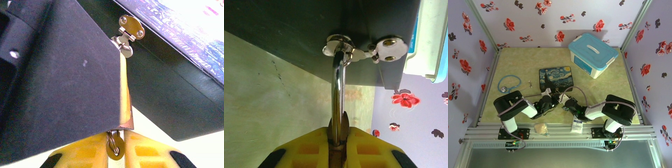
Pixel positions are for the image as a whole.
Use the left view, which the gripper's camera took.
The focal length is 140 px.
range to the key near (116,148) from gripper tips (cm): 1.4
